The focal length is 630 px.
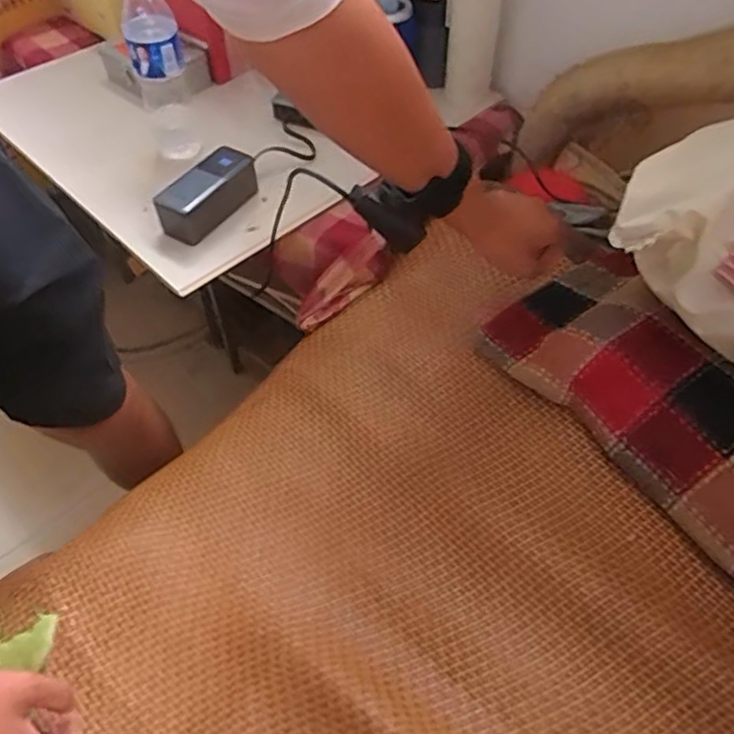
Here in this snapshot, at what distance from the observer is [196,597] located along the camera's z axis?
0.553 meters

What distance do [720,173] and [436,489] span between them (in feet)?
1.173

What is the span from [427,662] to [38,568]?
36.9 cm

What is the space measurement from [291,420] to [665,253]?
39.3 centimetres

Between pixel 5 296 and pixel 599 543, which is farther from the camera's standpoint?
pixel 599 543

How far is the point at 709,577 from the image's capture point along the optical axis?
0.535m

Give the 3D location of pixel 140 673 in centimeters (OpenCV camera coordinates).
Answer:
(-18.9, 25.5, 52.1)

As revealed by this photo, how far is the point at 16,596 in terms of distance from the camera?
569 mm

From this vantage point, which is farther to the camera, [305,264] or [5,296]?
[305,264]

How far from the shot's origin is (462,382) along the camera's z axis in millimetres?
659

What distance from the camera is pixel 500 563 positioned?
21.32 inches

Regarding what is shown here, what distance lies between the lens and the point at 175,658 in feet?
1.720

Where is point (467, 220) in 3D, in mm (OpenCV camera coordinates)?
(90, -131, 562)

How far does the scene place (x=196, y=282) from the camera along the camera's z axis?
2.341ft

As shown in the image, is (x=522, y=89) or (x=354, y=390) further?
(x=522, y=89)

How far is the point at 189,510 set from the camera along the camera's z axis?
616 millimetres

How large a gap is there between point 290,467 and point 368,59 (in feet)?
1.270

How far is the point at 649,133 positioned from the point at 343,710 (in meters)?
0.726

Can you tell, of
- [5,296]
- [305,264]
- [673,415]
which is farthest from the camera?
[305,264]

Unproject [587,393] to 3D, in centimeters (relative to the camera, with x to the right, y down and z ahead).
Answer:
(20.8, 2.5, 59.0)

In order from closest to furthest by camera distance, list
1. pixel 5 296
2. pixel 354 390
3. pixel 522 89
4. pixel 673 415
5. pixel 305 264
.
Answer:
pixel 5 296, pixel 673 415, pixel 354 390, pixel 305 264, pixel 522 89

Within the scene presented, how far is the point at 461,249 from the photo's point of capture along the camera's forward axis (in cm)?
75.3

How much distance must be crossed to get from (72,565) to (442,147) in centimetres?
49.5
